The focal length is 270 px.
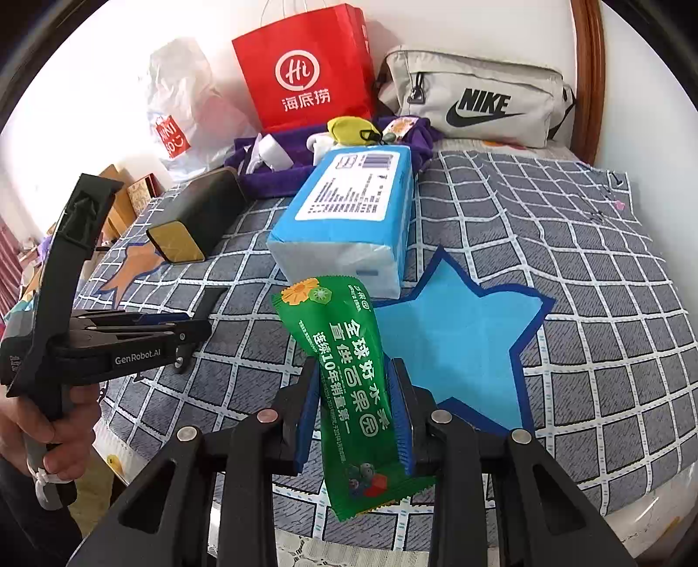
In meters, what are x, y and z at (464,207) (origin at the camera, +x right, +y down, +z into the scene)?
(0.113, -0.092, 0.250)

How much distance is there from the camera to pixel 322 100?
0.393m

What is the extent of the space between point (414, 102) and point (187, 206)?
38.7 cm

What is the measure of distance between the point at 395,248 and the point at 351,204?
0.049 meters

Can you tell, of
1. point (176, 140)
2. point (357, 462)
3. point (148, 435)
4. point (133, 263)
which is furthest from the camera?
point (176, 140)

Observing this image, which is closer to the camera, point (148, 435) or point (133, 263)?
point (148, 435)

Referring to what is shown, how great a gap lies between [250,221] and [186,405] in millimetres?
225

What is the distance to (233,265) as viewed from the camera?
0.255m

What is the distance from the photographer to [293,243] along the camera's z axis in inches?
6.76

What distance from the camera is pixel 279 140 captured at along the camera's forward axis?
44.8 centimetres

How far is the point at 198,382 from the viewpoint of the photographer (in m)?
0.177

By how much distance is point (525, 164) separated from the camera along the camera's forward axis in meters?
0.307

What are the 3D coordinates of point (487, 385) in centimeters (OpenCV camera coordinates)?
(7.8, 5.2, 13.8)

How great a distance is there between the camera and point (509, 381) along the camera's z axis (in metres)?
0.136

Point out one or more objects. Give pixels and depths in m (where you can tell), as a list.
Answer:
- bed [567, 244]: 0.195 m
- red paper shopping bag [306, 70]: 0.345 m
- beige Nike waist bag [476, 105]: 0.326 m
- curved wooden bedpost [587, 79]

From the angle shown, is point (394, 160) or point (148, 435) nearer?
point (148, 435)

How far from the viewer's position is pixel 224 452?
63mm

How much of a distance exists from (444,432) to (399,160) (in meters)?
0.223
